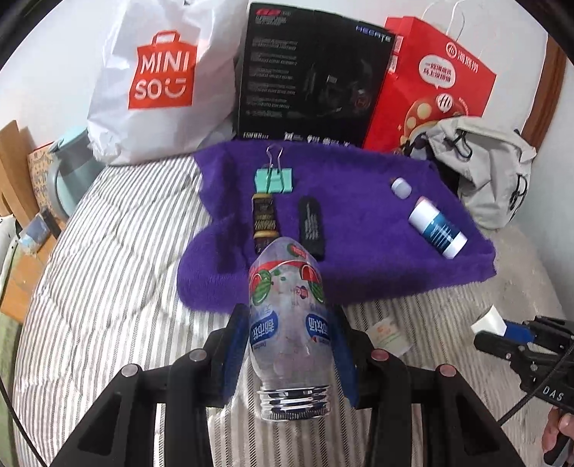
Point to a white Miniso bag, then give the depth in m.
(157, 76), 0.200 m
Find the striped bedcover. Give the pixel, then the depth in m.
(100, 272), 0.175 m
